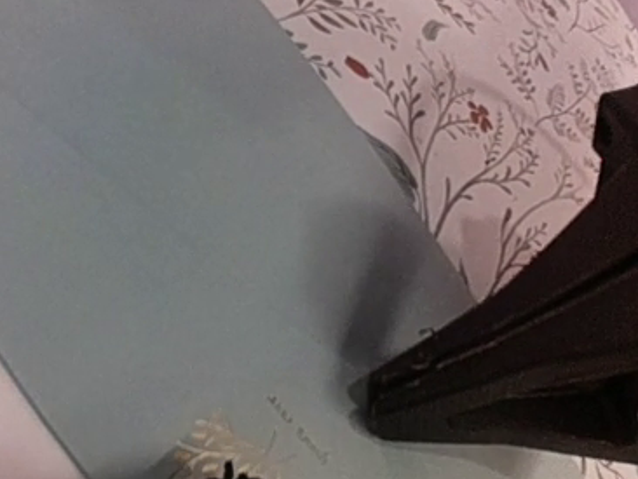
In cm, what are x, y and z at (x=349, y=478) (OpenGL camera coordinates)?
(0.7, -5.0, -11.9)

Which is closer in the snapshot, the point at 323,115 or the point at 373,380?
the point at 373,380

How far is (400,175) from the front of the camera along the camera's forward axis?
169 mm

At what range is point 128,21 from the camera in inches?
5.01

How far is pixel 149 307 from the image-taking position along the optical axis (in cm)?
10.6

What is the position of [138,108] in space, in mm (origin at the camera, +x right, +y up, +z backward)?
(-38, 28, -120)

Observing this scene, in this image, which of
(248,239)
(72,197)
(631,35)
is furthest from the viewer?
(631,35)

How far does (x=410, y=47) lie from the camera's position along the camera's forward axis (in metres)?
0.202

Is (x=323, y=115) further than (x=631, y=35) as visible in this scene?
No

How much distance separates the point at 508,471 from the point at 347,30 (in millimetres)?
140

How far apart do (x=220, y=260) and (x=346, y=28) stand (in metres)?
0.099

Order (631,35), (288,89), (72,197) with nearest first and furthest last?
(72,197), (288,89), (631,35)

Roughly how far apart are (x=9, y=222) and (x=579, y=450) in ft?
0.436

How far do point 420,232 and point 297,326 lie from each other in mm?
55

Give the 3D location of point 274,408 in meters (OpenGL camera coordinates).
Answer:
(-0.008, -0.033, -0.114)

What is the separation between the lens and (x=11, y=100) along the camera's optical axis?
10.2 cm

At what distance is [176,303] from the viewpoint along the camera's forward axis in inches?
4.32

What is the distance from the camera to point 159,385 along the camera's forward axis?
0.102 m

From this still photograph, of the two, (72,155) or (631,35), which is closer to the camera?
(72,155)

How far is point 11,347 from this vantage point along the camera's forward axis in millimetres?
87

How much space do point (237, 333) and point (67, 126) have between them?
0.053 m

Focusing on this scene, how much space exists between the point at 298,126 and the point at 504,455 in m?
0.105

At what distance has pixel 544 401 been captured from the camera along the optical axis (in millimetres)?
129
